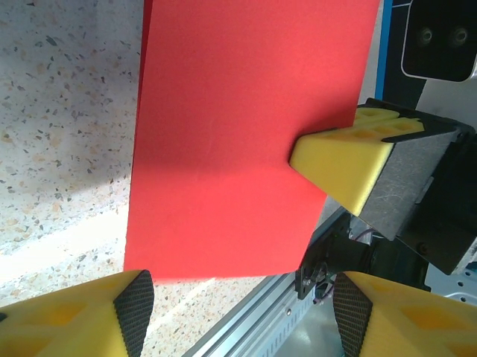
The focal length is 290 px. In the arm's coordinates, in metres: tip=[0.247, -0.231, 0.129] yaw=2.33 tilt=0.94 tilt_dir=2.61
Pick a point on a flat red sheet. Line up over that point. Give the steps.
Flat red sheet: pixel (238, 134)
Spot straight below the gripper: (145, 239)
Offset right in the picture ≈ 0.029 m
Offset up in the picture ≈ 0.044 m
Picture right, in the arm's axes = (cos(yaw), sin(yaw)) = (cos(2.33), sin(2.33)) = (-0.688, 0.725)
Picture up, in the arm's axes = (-sin(yaw), cos(yaw)) = (-0.725, -0.688)
Move = offset right × picture right + offset up × picture up = 0.029 × (-0.688, 0.725) + 0.044 × (-0.725, -0.688) = (-0.052, -0.009) m
Goal = tip + move = (0.247, -0.231) + (-0.052, -0.009) = (0.195, -0.240) m
Length of the move = √((-0.052)² + (-0.009)²) = 0.053 m
Lined up before the move (within 0.02 m)? 0.053 ≥ 0.02, so no
